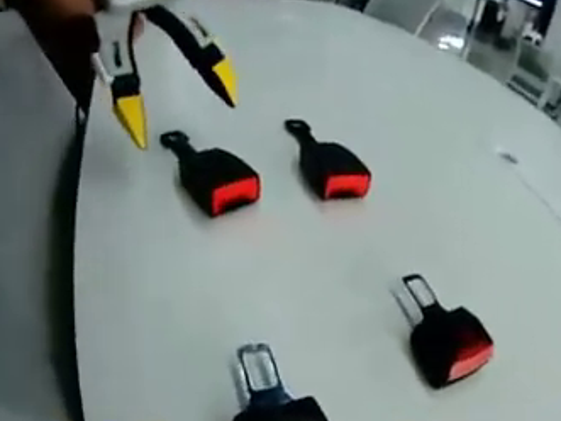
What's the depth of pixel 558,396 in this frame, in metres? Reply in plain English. From the viewpoint of this photo, pixel 558,396 is 0.197 metres away.
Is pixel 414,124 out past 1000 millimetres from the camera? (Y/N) N
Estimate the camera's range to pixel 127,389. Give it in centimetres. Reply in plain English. The estimated depth of pixel 127,389 from the camera is 17.3 centimetres.
